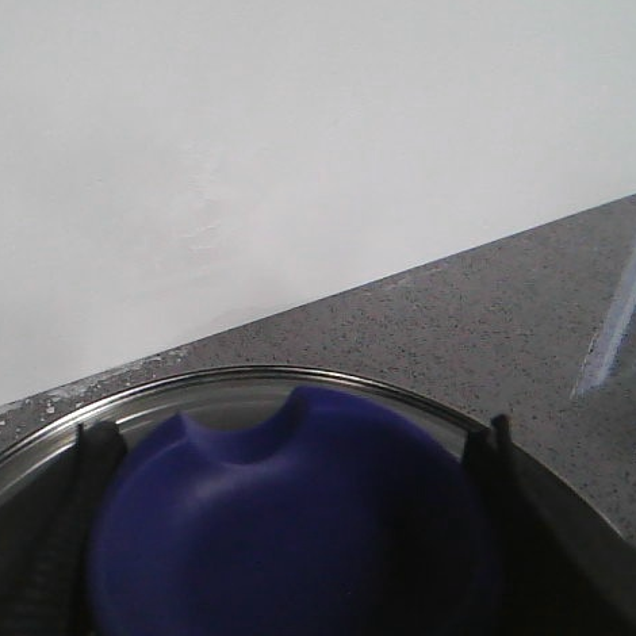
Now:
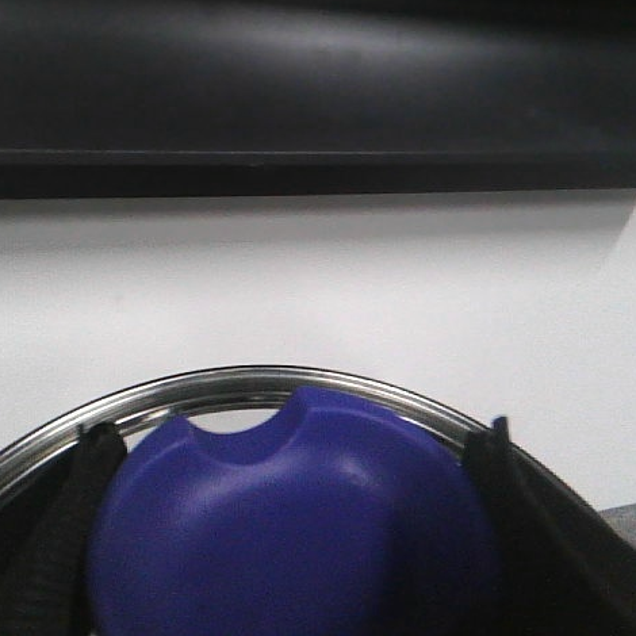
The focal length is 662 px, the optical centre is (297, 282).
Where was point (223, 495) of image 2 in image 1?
moved
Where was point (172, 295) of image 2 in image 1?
out of view
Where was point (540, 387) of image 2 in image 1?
[286, 135]
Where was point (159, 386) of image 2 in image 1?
moved
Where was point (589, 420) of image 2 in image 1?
[352, 174]
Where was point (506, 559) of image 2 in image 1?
on the gripper
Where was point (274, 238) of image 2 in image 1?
out of view
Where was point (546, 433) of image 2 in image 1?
[301, 196]
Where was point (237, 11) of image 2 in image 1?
out of view
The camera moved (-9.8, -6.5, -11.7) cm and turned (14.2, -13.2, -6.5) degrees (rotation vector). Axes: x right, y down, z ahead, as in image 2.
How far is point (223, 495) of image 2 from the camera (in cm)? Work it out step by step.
Same point in image 1: it moved, so can't triangulate
Depth: about 9.2 cm
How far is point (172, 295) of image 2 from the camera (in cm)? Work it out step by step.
Same point in image 1: out of view, so can't triangulate
Depth: about 39.3 cm
